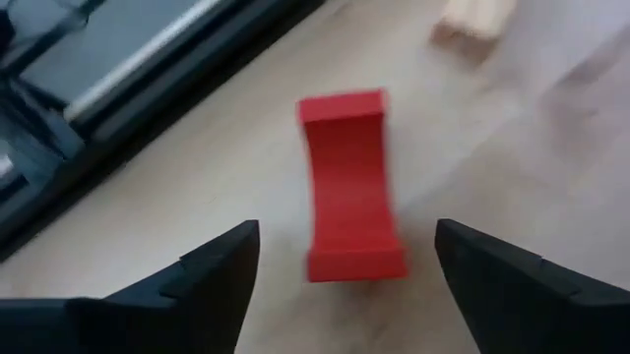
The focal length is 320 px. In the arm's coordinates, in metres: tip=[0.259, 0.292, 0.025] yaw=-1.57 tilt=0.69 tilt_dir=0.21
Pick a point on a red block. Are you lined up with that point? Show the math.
Red block: pixel (355, 254)
Going straight down, the gripper lands at: (347, 235)
Offset right in the picture ≈ 0.003 m
Offset up in the picture ≈ -0.008 m
Picture right, in the arm's axes = (cos(yaw), sin(yaw)) = (cos(-1.57), sin(-1.57)) = (0.001, -1.000)
Picture up, in the arm's axes = (-sin(yaw), cos(yaw)) = (1.000, 0.001)
Move = offset right × picture right + offset up × picture up = 0.003 × (0.001, -1.000) + (-0.008) × (1.000, 0.001) = (-0.008, -0.003) m
New position = tip + move = (0.259, 0.292) + (-0.008, -0.003) = (0.251, 0.289) m
Length of the move = √((-0.008)² + (-0.003)²) = 0.009 m
Lined up (within 0.02 m)? 0.009 < 0.02, so yes
